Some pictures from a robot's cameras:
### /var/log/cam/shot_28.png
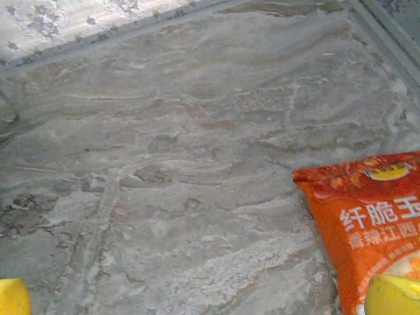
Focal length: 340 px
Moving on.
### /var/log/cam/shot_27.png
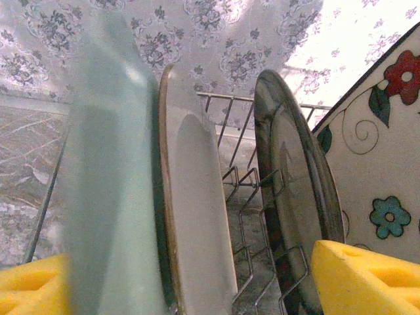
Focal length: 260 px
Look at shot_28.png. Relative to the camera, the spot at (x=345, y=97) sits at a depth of 34.7 cm.
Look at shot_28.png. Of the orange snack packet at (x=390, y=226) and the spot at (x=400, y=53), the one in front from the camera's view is the orange snack packet at (x=390, y=226).
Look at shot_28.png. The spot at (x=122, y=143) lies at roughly 36.0 cm from the camera.
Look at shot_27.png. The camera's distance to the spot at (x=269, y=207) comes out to 30.7 cm.
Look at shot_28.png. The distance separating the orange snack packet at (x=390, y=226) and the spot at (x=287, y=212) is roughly 8.1 cm.
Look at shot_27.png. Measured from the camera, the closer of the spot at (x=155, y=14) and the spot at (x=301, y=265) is the spot at (x=301, y=265).
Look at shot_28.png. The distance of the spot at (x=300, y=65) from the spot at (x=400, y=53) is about 10.5 cm.
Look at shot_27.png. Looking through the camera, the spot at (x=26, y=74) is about 34.5 cm away.
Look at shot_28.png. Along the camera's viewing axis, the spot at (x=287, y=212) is 29.1 cm out.
